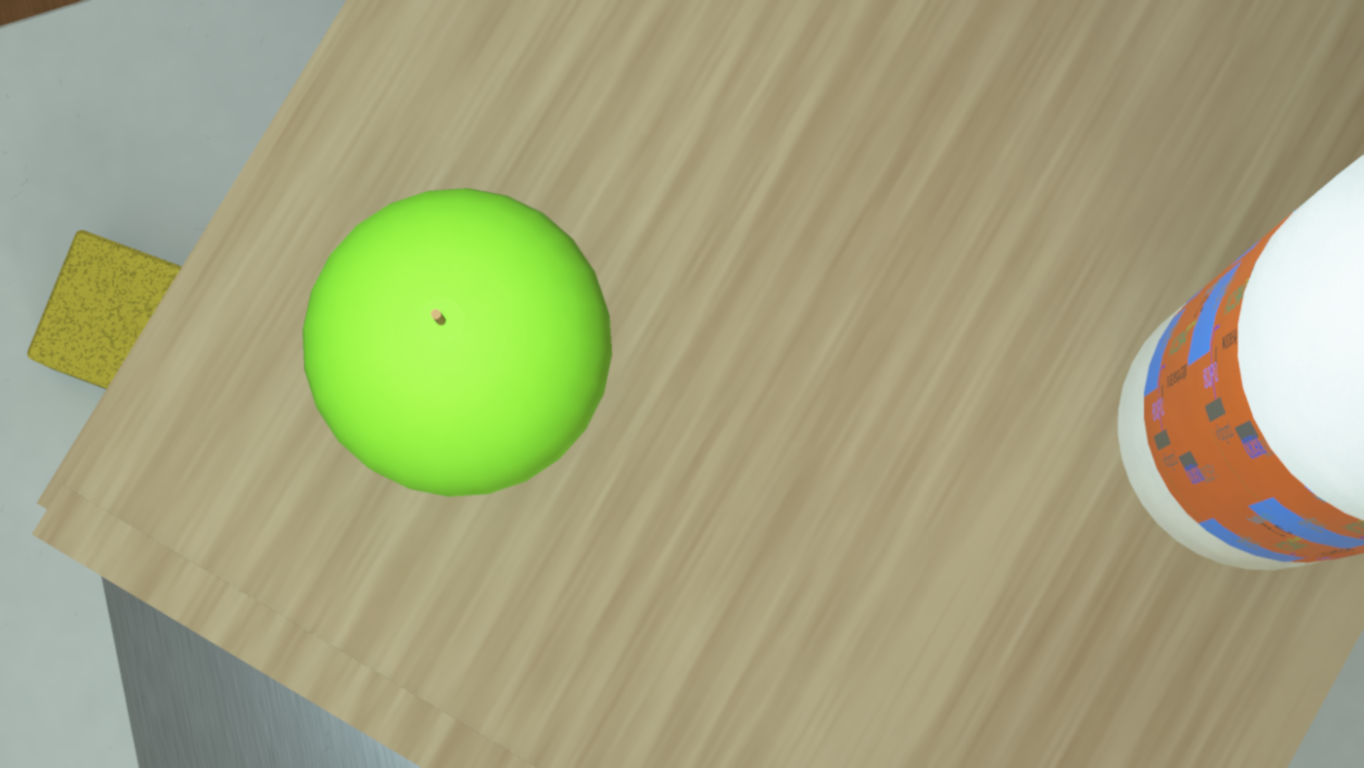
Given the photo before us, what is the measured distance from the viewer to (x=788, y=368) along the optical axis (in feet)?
2.077

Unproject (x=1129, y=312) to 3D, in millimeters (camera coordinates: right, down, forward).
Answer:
(120, -19, 633)

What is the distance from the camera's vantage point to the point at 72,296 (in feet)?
3.529

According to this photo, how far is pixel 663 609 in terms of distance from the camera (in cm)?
62.6

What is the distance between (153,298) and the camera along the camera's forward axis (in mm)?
1075

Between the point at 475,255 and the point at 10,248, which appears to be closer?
the point at 475,255

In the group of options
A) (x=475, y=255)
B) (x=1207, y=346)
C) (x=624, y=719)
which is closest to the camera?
(x=1207, y=346)

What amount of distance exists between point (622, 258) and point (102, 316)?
0.502 metres

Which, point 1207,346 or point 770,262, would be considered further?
point 770,262

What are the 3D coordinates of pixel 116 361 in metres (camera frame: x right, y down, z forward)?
(-0.257, -0.010, 1.071)

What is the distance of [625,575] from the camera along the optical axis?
0.627m

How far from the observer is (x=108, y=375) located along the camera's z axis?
3.513ft

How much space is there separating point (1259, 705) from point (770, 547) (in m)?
0.135

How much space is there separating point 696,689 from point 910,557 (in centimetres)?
6.7

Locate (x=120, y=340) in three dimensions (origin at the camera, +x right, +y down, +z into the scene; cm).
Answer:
(-25.5, -2.0, 107.3)

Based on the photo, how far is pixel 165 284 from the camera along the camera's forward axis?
107.5 cm

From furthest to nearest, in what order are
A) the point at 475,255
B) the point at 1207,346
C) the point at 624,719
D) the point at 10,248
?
the point at 10,248
the point at 624,719
the point at 475,255
the point at 1207,346

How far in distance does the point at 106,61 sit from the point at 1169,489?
2.279 ft

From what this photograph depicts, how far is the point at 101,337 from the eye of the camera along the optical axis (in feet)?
3.520

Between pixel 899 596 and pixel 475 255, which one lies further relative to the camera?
pixel 899 596

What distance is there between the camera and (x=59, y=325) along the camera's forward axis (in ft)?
3.524

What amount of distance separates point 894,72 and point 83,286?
547mm

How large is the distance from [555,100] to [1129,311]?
0.165 meters
